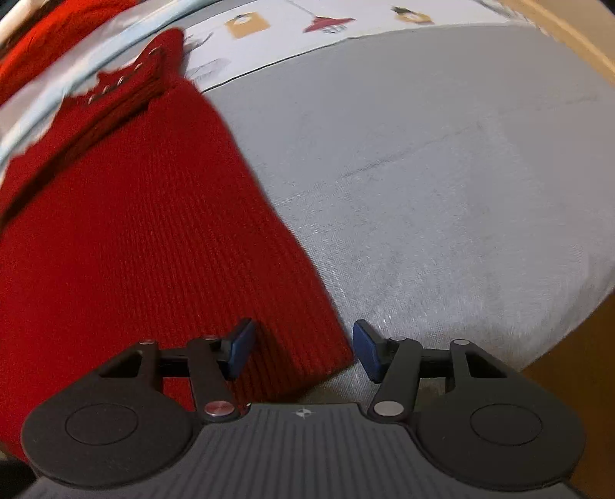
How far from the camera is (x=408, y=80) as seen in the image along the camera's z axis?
0.24m

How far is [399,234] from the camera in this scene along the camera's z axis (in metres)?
0.18

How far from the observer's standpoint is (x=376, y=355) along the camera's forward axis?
93mm

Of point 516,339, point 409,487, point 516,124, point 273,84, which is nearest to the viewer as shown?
point 409,487

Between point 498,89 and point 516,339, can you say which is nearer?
point 516,339

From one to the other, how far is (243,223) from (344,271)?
0.08m

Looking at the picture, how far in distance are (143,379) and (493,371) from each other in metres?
0.10

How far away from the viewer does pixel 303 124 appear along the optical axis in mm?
239

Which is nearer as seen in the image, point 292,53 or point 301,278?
point 301,278

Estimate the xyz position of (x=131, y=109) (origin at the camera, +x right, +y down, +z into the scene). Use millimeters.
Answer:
(-218, -184, 275)

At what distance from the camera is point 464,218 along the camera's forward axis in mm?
181

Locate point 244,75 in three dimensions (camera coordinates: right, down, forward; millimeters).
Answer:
(-76, -223, 295)

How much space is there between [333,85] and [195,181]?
6.59 inches

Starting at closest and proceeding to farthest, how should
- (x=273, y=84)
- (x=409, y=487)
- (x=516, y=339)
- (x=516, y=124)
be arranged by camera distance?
(x=409, y=487) < (x=516, y=339) < (x=516, y=124) < (x=273, y=84)

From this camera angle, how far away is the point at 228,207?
0.21 m

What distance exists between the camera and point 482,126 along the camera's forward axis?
0.687 feet

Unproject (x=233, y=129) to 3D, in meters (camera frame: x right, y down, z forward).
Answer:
(-0.070, -0.123, 0.252)

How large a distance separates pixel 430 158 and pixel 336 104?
0.341ft

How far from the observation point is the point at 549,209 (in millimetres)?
171

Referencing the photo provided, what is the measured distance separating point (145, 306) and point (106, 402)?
0.15m

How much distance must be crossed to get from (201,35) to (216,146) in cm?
34.7

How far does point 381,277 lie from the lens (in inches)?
6.95

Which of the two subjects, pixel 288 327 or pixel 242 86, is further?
pixel 242 86
